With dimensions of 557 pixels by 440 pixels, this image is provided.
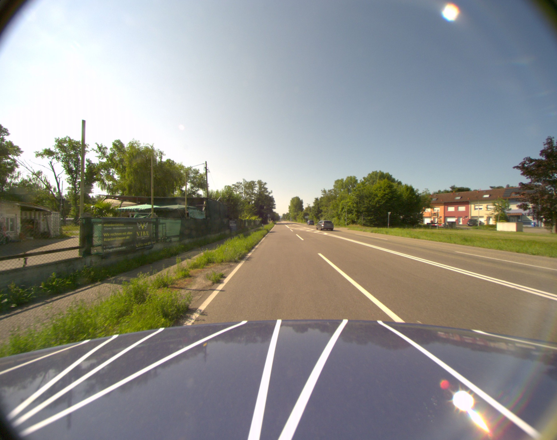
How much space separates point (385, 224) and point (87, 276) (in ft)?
140

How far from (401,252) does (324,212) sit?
6509 centimetres

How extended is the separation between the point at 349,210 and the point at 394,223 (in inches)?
407

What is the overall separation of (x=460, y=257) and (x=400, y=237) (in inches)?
420

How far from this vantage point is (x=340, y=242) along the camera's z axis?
13.4 meters

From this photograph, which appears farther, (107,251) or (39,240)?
(39,240)

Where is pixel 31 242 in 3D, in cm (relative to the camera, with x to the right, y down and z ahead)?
(-1985, 165, 1568)

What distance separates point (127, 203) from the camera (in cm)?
1986

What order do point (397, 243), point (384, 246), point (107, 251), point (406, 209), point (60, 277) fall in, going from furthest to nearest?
1. point (406, 209)
2. point (397, 243)
3. point (384, 246)
4. point (107, 251)
5. point (60, 277)

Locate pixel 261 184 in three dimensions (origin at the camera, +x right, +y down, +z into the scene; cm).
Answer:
(-706, -1466, 7703)

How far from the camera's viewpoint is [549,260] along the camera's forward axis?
8.14m

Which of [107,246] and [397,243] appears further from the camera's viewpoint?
[397,243]

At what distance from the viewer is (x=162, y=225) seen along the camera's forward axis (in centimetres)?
963

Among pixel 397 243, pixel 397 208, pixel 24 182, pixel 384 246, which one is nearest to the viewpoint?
pixel 384 246

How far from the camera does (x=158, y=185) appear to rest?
25257 millimetres

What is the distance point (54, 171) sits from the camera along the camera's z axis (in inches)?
1867

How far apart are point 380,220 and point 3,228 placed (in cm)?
4677

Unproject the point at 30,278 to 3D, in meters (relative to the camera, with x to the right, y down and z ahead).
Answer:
(-5.82, 1.31, 4.57)

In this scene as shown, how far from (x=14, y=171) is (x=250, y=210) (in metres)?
56.8

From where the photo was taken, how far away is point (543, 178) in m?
20.1

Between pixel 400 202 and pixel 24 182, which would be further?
pixel 24 182

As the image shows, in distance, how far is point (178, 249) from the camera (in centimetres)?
1031

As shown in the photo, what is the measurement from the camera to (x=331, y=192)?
68.5 meters
